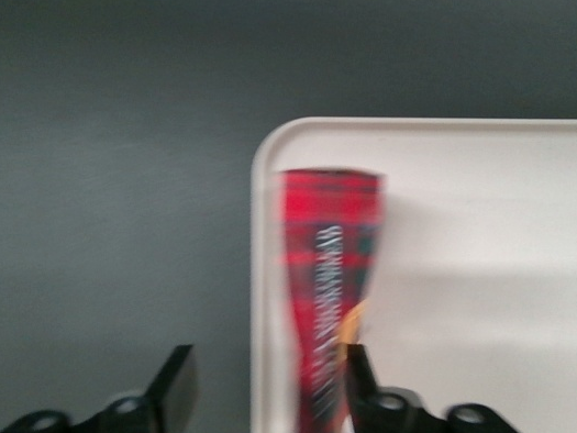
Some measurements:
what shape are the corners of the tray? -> rounded
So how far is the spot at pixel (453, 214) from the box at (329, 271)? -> 141 millimeters
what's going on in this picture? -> a black gripper is reaching over the edge of a cream tray on a dark grey surface, with a blurry red plaid packet inside the tray.
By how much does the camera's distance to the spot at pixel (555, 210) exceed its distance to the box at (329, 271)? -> 106 millimeters
